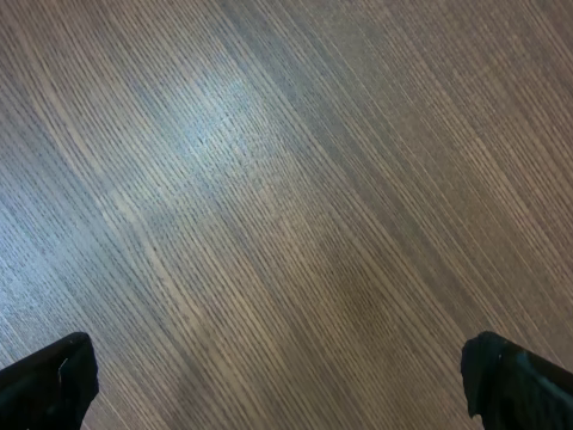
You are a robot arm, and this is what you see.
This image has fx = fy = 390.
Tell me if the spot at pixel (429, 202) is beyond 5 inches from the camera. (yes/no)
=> Yes
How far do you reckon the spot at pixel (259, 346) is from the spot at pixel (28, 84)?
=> 7.1 inches
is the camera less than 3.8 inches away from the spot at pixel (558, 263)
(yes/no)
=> No
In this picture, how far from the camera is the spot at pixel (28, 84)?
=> 7.8 inches
